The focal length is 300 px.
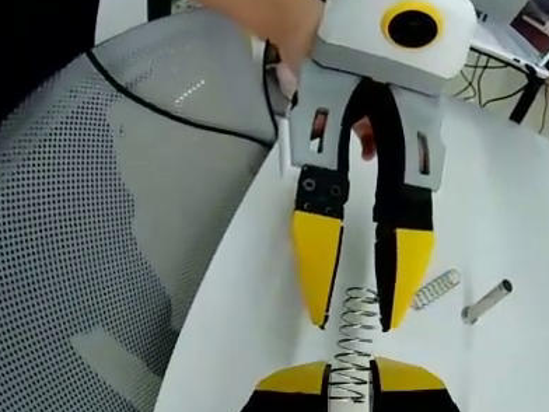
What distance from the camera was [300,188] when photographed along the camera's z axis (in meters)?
0.130

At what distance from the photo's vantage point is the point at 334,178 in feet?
0.424

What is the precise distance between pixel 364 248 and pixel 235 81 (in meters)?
0.216

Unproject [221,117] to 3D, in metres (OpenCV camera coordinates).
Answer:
(-0.056, -0.090, 0.290)

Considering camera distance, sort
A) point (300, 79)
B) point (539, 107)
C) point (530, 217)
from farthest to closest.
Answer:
point (539, 107), point (530, 217), point (300, 79)

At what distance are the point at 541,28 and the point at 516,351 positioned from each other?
1.886ft

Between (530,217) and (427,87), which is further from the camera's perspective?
(530,217)

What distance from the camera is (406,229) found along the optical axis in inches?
4.94

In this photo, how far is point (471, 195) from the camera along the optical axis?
0.991 ft

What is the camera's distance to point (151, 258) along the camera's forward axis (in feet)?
0.728

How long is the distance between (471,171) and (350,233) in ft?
0.718

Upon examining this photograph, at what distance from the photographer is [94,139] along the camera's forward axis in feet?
0.588

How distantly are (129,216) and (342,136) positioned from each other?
0.164 meters

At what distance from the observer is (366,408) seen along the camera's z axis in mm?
160

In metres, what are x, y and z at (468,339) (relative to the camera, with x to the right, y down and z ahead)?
(0.155, 0.110, 0.186)

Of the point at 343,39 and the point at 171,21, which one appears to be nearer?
the point at 343,39

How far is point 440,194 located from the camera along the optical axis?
11.82 inches

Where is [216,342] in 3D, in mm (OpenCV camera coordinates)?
(-45, 95, 195)

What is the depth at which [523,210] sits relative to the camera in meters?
0.288

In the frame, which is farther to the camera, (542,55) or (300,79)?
(542,55)

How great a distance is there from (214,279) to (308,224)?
0.132 metres

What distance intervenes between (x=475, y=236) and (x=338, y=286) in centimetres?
16.7

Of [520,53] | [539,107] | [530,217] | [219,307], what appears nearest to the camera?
[219,307]
